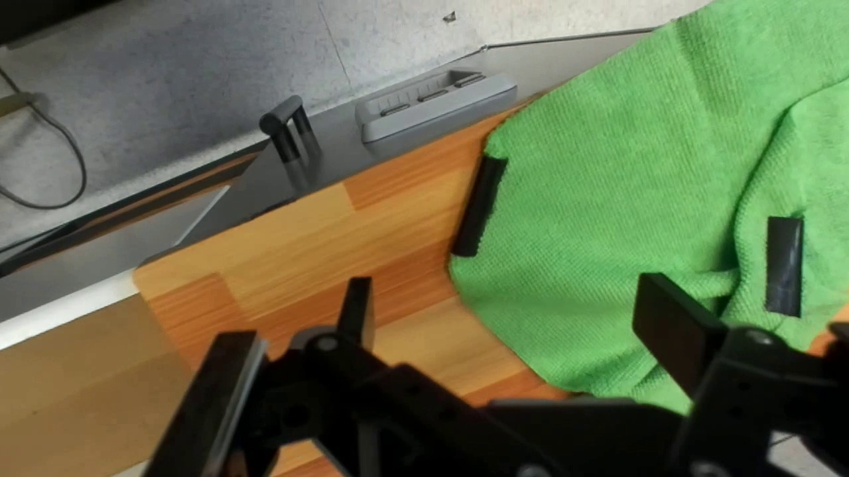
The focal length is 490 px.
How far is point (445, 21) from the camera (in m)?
0.750
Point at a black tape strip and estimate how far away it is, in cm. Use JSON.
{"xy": [491, 171], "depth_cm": 23.0}
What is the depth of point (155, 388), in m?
0.357
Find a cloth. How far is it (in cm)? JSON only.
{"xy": [685, 144], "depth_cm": 22.0}
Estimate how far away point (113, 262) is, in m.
0.284
